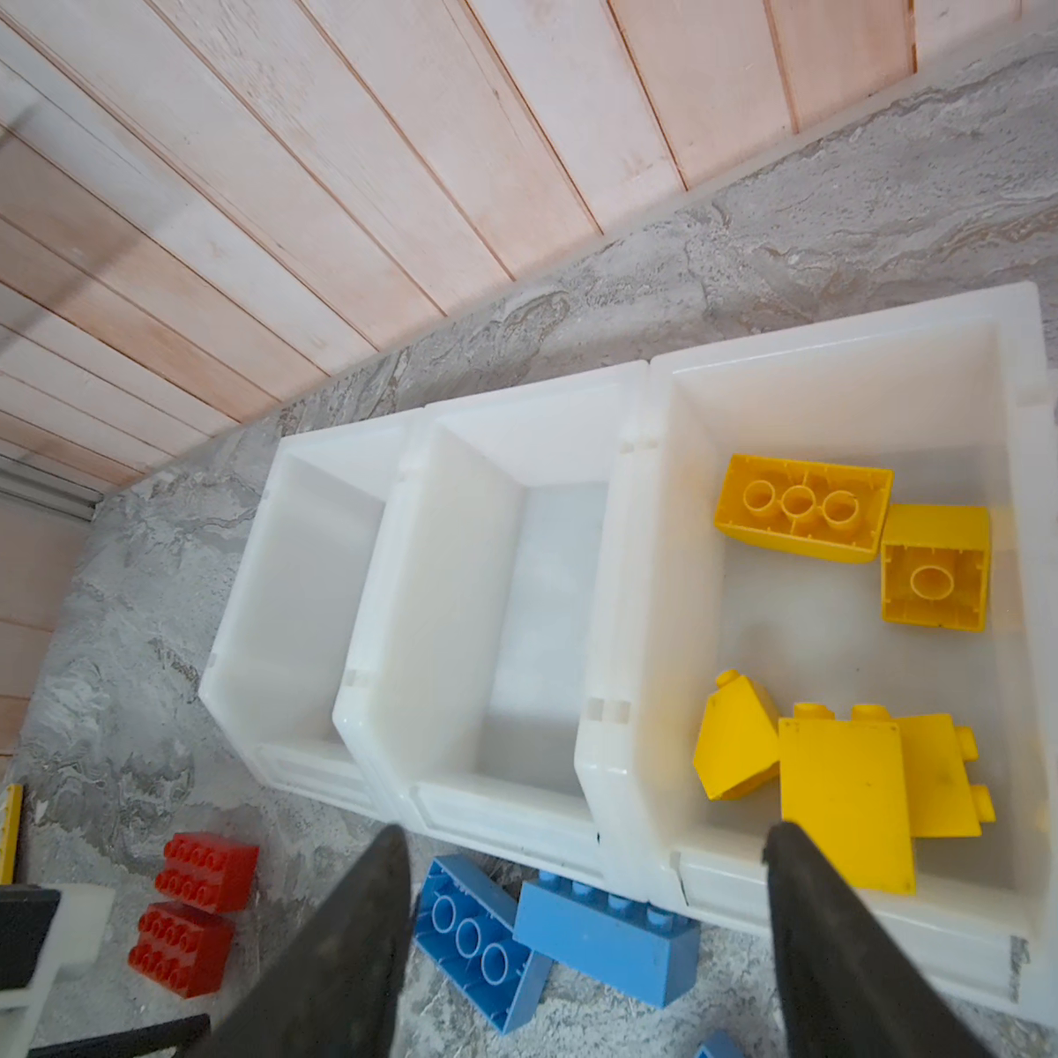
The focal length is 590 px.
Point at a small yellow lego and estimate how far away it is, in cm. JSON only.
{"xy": [735, 758], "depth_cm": 20.5}
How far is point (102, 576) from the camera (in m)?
0.605
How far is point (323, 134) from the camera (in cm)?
36.7
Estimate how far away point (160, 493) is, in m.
0.605
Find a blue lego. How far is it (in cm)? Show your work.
Position in the image: (465, 916)
Edge pixels: (425, 880), (538, 1001)
Size in the image = √((538 − 425)² + (1001 − 880)²) = 166 px
Physical size ≈ 6.8 cm
Depth = focal length × physical size ÷ size in the image = 590 × 6.8 ÷ 166 = 24.2 cm
